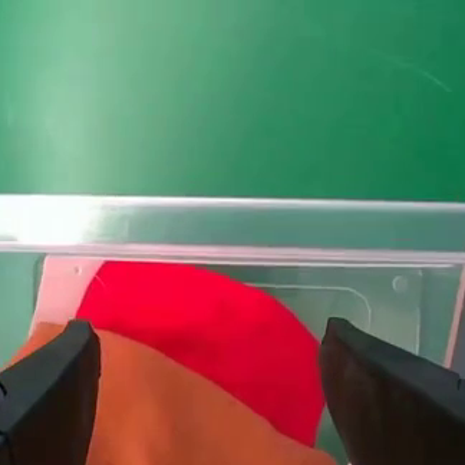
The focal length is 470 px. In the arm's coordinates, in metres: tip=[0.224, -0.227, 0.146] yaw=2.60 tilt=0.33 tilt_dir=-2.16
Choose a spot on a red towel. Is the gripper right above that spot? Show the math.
Red towel: at (203, 330)
Where the gripper would land: (185, 300)
Gap right in the picture ≈ 0.009 m
Gap up in the picture ≈ -0.015 m
Picture right, in the arm's axes = (cos(yaw), sin(yaw)) = (cos(2.60), sin(2.60)) = (-0.857, 0.516)
Picture up, in the arm's axes = (-sin(yaw), cos(yaw)) = (-0.516, -0.857)
Move = gap right · picture right + gap up · picture up = 0.009 · (-0.857, 0.516) + (-0.015) · (-0.516, -0.857) = (0.000, 0.017) m
Goal = tip + move = (0.224, -0.227) + (0.000, 0.017) = (0.224, -0.210) m
Length of the move = √(0.000² + 0.017²) = 0.017 m
Lined up (within 0.02 m)? 0.017 < 0.02, so yes
